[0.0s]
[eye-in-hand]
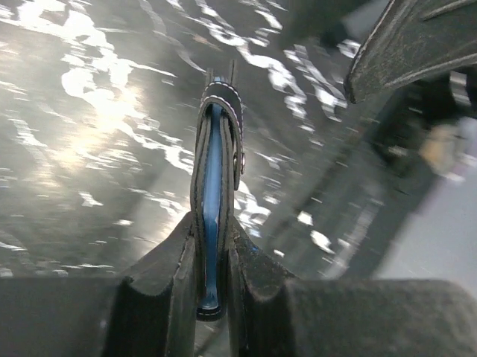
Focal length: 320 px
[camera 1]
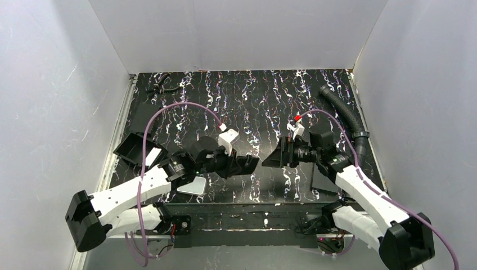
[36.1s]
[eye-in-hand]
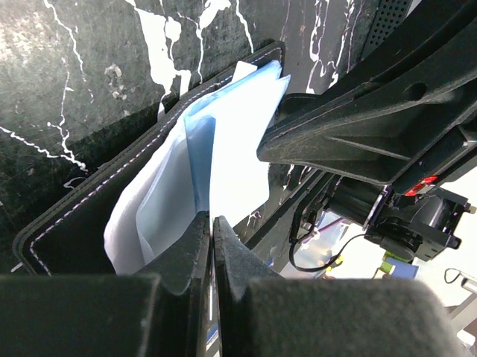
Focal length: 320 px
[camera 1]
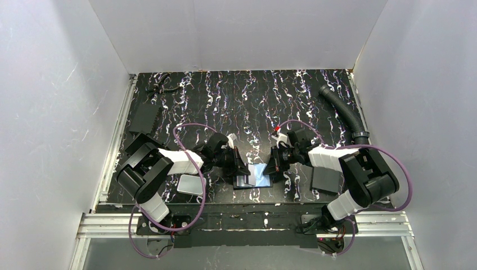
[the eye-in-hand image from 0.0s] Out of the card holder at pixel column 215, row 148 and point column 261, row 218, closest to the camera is the card holder at pixel column 215, row 148.
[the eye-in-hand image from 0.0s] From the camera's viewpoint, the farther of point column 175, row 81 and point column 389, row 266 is point column 389, row 266.
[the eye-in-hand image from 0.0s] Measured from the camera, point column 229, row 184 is 0.12 metres away.
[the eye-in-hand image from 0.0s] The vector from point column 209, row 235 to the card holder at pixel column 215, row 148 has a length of 0.03 metres.
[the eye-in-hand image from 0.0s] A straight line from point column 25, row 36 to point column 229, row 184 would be 0.24 metres long.
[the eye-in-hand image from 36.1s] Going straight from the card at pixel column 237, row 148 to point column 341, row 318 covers 0.14 metres.
